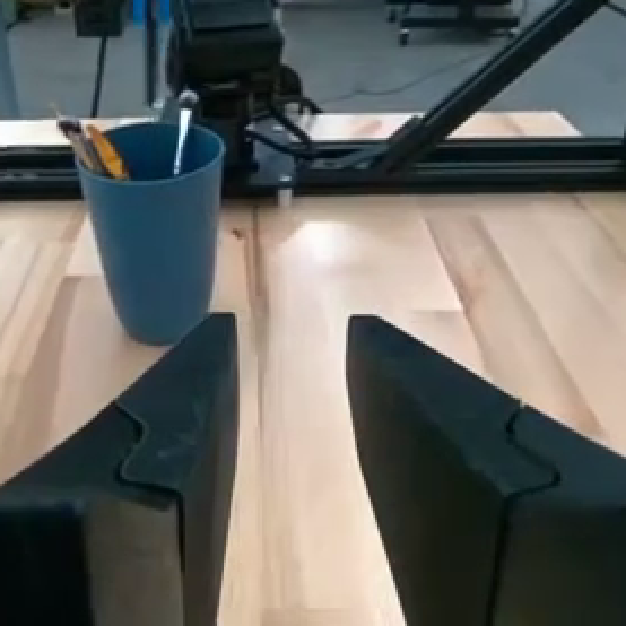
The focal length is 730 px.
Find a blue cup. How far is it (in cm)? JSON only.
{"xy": [150, 209], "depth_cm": 39.6}
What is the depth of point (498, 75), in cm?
57.9
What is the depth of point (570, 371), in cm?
43.5
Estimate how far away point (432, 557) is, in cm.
7.4
